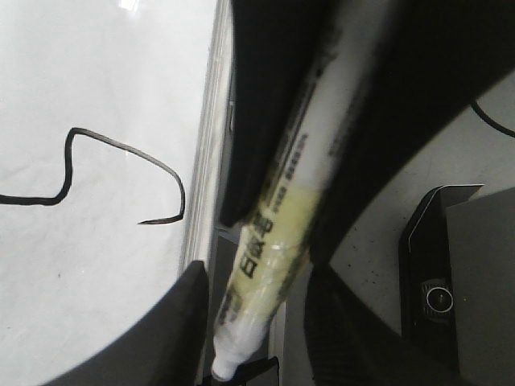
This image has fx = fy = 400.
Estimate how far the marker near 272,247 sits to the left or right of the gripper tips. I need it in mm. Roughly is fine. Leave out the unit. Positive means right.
+4
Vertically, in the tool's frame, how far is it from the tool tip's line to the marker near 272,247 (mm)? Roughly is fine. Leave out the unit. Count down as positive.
-21
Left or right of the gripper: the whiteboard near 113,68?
left
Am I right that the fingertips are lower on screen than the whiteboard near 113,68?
yes
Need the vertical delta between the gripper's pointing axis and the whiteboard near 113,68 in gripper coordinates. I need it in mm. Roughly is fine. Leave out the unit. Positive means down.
-46
